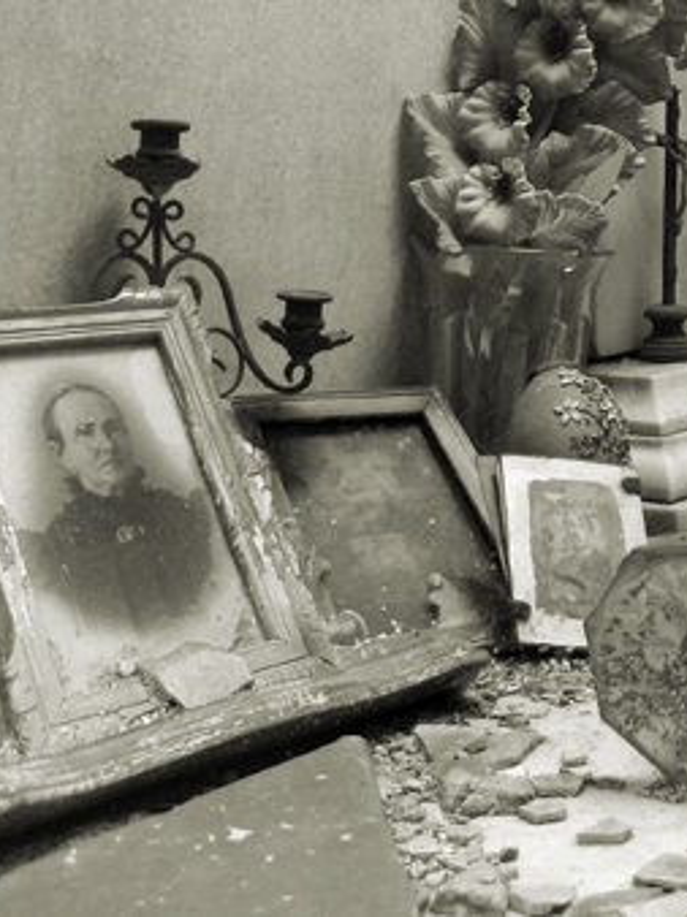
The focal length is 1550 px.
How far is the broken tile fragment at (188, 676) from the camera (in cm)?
207.4
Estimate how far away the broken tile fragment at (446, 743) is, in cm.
218.2
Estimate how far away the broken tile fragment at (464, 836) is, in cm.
191.4
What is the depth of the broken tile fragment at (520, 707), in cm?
236.1
